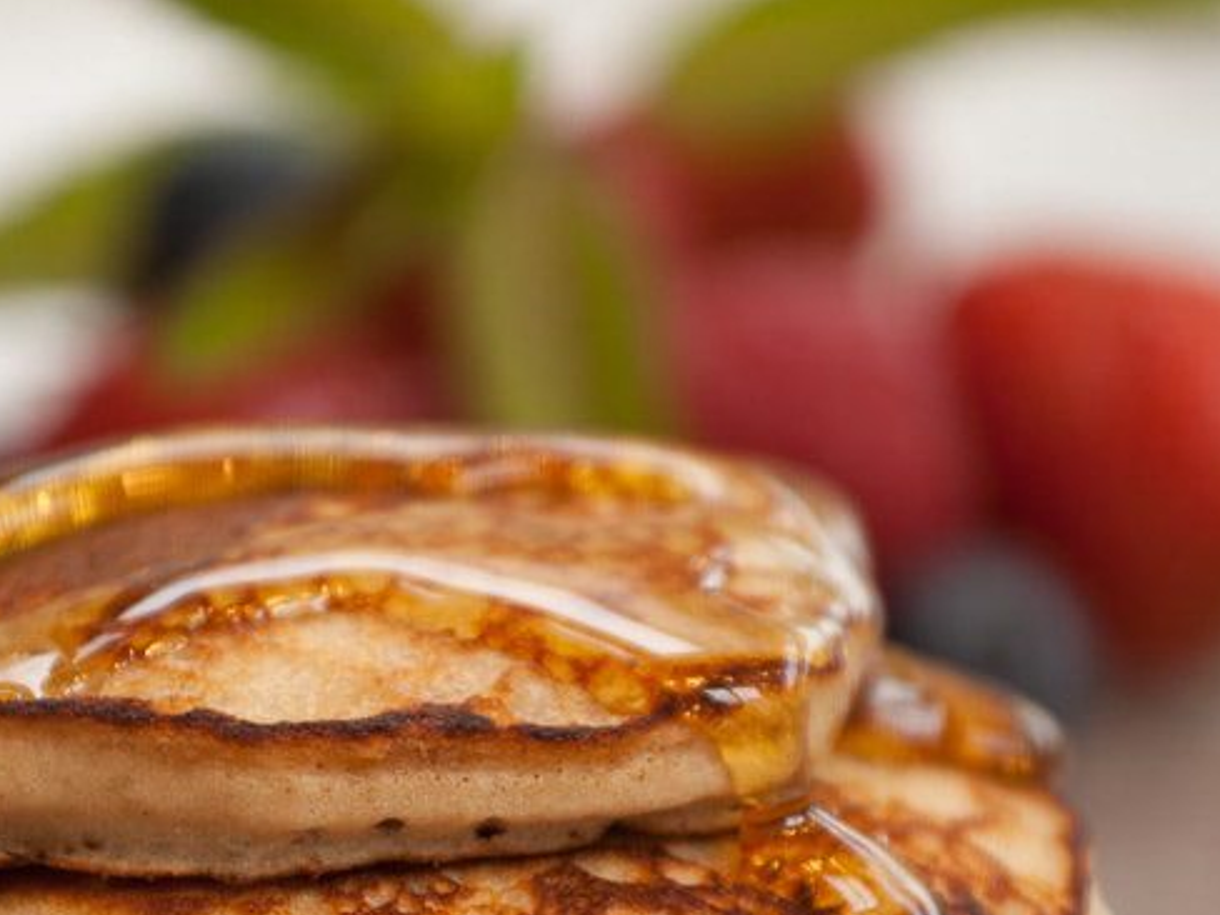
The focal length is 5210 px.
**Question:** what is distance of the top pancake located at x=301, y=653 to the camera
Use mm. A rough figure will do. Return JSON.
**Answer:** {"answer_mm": 258}

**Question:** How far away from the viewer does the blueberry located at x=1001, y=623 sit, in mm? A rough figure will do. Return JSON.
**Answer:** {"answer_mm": 364}

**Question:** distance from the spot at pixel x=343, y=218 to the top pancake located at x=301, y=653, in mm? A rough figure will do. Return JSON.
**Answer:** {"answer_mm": 121}

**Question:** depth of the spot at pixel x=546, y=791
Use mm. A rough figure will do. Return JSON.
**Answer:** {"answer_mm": 255}

